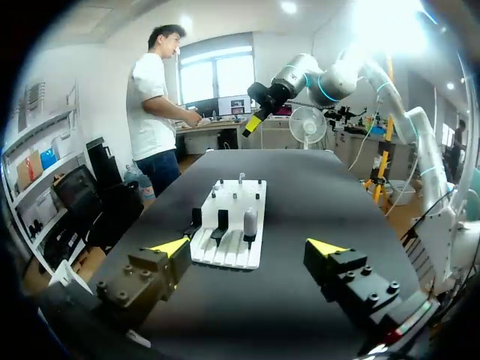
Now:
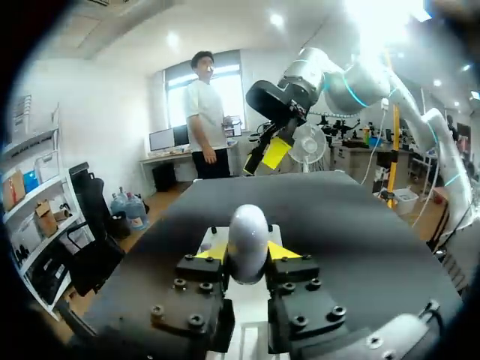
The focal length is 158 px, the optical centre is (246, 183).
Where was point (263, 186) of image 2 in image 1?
[262, 157]
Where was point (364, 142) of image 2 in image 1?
[365, 130]
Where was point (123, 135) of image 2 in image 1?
hidden
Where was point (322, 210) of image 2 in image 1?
[302, 176]
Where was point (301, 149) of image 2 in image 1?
[302, 130]
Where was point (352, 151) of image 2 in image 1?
[353, 136]
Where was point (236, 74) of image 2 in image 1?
[249, 55]
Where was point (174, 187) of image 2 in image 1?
[185, 159]
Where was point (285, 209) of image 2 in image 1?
[274, 173]
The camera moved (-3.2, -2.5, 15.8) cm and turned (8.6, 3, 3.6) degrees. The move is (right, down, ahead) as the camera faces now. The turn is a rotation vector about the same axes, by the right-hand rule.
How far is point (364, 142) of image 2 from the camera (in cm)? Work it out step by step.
In image 1: (365, 130)
Lens distortion: too large to triangulate
Depth ≈ 129.6 cm
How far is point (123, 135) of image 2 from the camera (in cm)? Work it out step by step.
In image 1: hidden, so can't triangulate
Depth ≈ 193.6 cm
